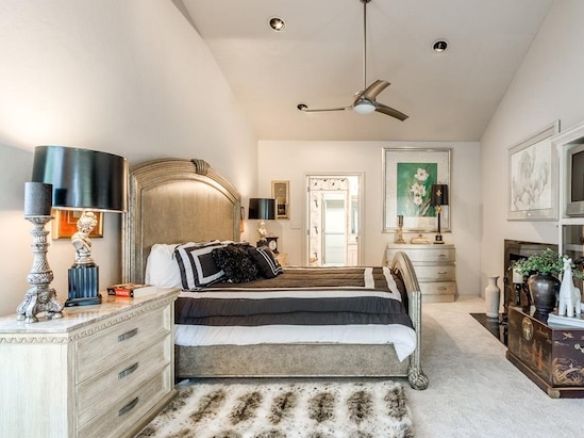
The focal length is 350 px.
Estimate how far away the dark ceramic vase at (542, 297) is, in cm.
270.2
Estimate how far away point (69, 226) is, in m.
2.102
